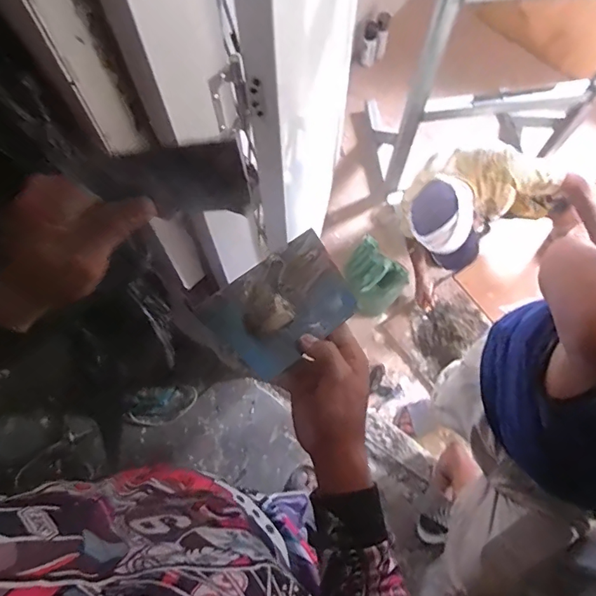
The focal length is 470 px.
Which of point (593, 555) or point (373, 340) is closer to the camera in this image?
point (593, 555)

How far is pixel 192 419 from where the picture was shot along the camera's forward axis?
1.47 metres

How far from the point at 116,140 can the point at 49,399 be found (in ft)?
4.34

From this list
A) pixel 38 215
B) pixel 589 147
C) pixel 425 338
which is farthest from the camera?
pixel 589 147

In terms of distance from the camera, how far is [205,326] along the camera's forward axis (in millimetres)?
1300

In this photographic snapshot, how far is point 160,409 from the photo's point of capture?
1.50 meters

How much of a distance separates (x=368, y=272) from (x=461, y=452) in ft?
2.06

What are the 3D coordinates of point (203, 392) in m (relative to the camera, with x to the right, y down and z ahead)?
(-0.301, 0.301, 1.499)

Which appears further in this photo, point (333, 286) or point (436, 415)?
point (436, 415)

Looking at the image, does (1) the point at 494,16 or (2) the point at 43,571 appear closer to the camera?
(2) the point at 43,571

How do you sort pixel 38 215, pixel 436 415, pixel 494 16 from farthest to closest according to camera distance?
1. pixel 494 16
2. pixel 436 415
3. pixel 38 215

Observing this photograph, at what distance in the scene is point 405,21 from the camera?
2367 mm

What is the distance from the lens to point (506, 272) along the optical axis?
1.84 metres

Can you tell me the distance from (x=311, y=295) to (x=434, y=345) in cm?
141.6

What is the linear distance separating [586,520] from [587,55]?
91.16 inches

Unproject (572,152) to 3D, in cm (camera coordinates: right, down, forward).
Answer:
(125.1, -66.5, 214.7)

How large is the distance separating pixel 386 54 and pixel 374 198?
0.87m

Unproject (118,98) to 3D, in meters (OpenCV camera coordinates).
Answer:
(-0.177, -0.197, 0.463)

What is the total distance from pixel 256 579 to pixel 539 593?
1080 mm

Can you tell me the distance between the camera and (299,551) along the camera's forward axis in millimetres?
517

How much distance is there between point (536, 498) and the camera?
91.1cm

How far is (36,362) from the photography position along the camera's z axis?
1.53 meters

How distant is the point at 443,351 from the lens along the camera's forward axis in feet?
5.85
